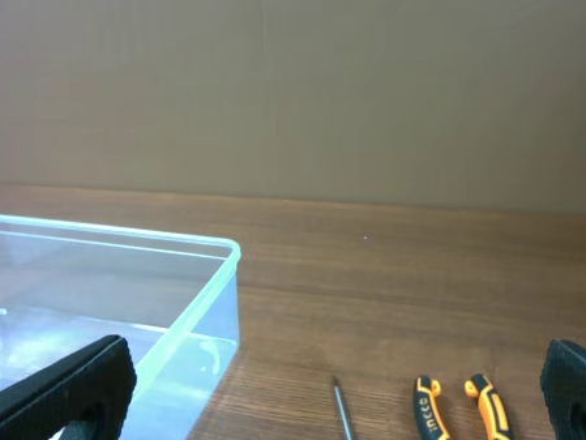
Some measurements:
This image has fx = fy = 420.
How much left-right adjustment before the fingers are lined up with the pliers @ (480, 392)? right by 3.9 inches
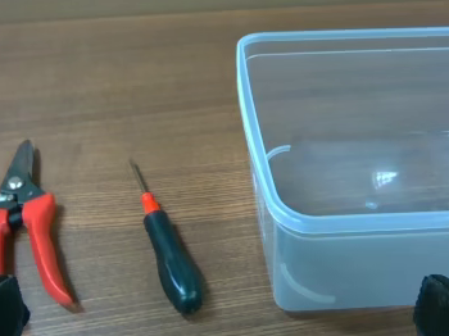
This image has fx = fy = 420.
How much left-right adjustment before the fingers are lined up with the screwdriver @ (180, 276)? left by 1.0 inches
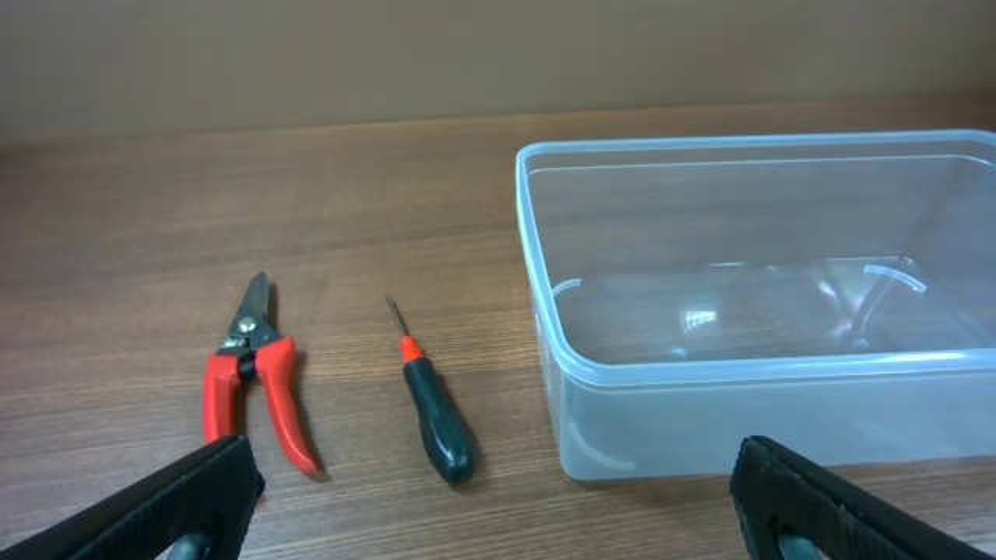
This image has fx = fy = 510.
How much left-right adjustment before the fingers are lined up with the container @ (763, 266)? right by 7.8 inches
